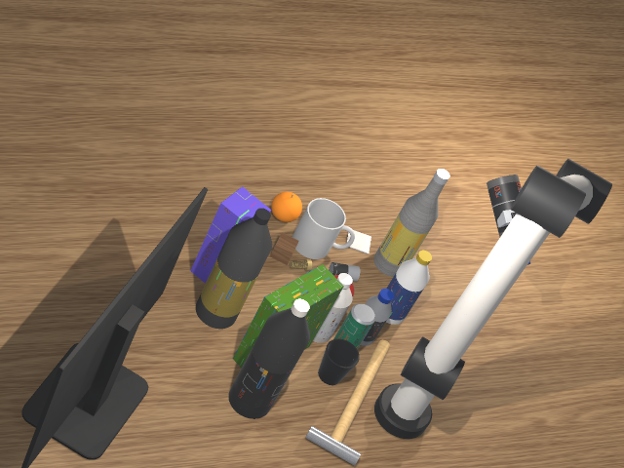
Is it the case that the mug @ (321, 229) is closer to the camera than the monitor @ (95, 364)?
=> no
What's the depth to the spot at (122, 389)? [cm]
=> 280
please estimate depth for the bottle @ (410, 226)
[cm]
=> 314
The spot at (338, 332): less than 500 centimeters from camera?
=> yes
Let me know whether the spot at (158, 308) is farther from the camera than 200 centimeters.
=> yes
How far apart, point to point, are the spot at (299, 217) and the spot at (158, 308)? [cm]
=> 45
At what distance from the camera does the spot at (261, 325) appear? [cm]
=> 285
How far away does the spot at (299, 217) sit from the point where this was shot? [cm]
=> 328
